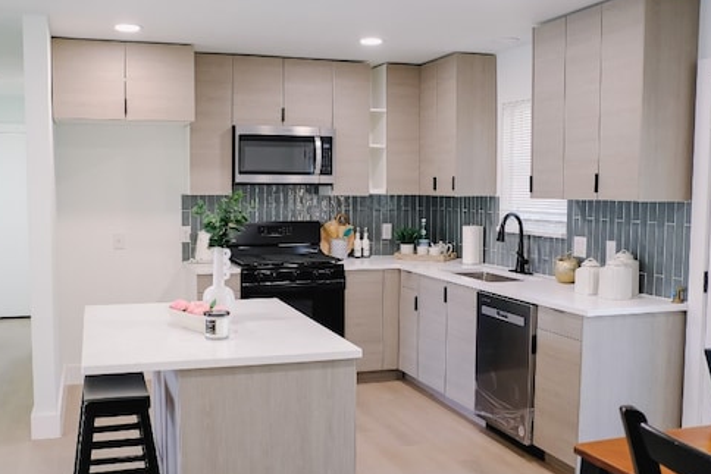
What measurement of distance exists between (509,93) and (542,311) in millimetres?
2016

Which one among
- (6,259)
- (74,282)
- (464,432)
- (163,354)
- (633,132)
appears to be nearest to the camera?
(163,354)

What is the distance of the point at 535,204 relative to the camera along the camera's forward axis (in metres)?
5.17

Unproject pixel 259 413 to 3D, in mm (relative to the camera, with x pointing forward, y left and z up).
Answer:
(2721, 344, -629)

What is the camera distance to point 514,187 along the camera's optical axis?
5.41 m

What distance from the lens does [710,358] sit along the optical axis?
7.26 feet

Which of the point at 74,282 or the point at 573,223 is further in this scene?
the point at 74,282

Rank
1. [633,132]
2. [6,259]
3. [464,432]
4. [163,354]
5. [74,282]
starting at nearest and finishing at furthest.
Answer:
1. [163,354]
2. [633,132]
3. [464,432]
4. [74,282]
5. [6,259]

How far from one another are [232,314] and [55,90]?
2263mm

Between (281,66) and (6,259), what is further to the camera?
(6,259)

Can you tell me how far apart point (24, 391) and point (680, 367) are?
4.27 m

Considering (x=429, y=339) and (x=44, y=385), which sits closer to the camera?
(x=44, y=385)

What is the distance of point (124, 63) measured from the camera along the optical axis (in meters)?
4.96

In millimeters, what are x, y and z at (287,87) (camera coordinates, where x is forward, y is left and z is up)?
(5635, 501, 1095)

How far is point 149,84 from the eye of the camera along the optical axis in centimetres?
501

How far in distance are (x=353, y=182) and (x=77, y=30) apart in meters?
2.24

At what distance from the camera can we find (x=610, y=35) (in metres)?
3.91

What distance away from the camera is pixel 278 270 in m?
5.30

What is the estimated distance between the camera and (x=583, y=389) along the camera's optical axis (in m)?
3.64

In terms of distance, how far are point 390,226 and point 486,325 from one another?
2.05 m

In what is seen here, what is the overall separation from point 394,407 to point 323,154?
6.26ft

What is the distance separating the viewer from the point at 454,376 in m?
4.82

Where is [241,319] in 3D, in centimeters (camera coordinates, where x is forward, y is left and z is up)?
(341, 51, -37)
